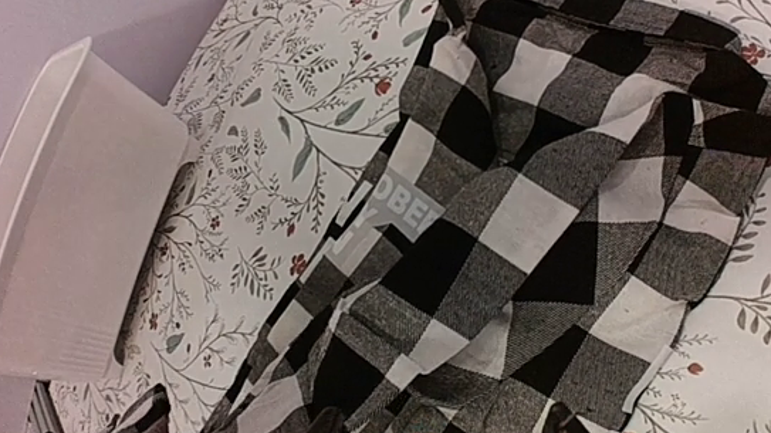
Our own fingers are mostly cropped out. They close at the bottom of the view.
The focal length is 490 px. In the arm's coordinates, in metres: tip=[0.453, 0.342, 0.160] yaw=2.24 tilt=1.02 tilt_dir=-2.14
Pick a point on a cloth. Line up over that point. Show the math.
Cloth: pixel (511, 266)
Where the gripper would land: (589, 412)
Offset right in the image ≈ -0.018 m
Offset up in the image ≈ 0.067 m
Image right, in the arm's axes = (cos(yaw), sin(yaw)) = (cos(2.24), sin(2.24)) = (-0.620, 0.784)
Image up, in the arm's axes = (-sin(yaw), cos(yaw)) = (-0.784, -0.620)
Move = offset right × image right + offset up × image up = -0.018 × (-0.620, 0.784) + 0.067 × (-0.784, -0.620) = (-0.041, -0.056) m
Target = tip + move = (0.453, 0.342) + (-0.041, -0.056) = (0.412, 0.286) m
Length of the move = √((-0.041)² + (-0.056)²) = 0.069 m
Already lined up (within 0.02 m)? 0.069 ≥ 0.02, so no
